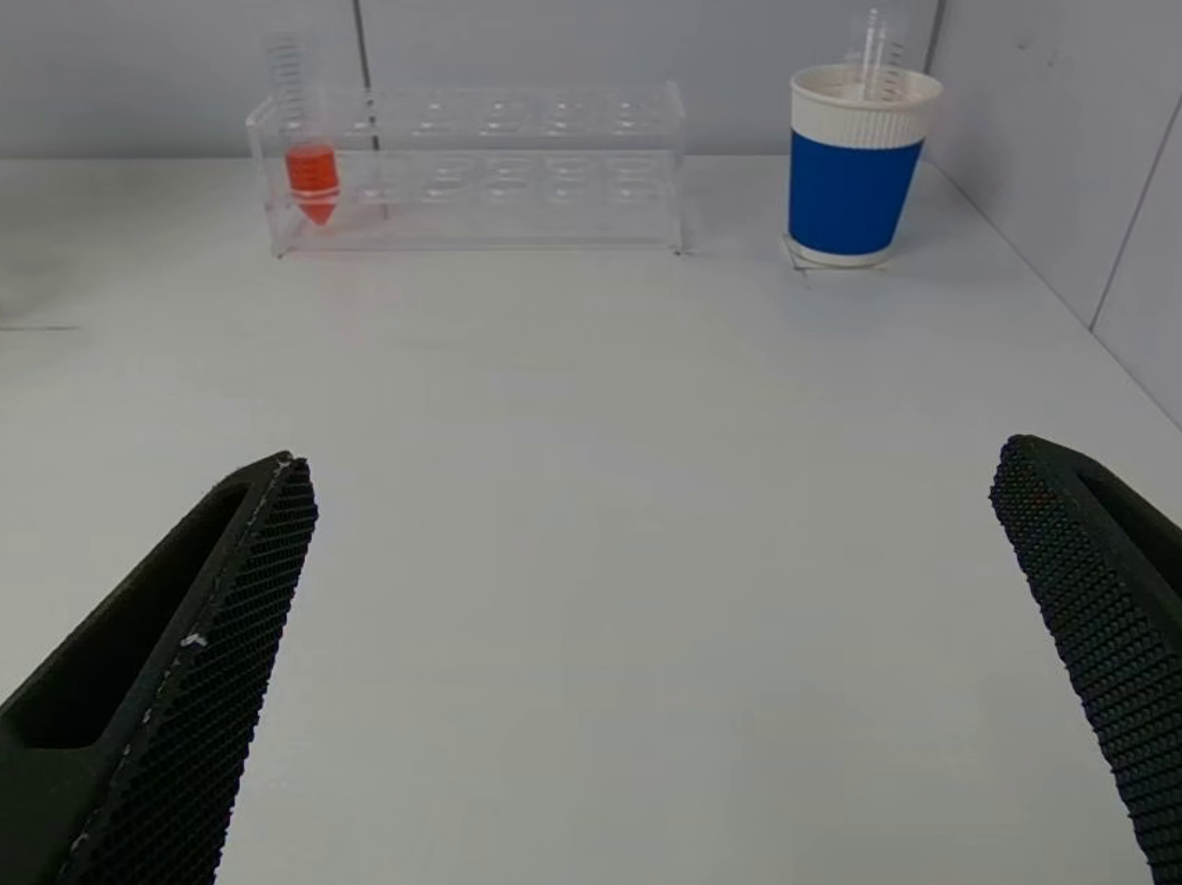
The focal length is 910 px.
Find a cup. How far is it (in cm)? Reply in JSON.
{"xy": [858, 136], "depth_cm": 44.9}
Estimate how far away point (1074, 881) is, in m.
0.224
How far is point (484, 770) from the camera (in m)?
0.250
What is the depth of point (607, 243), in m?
0.528
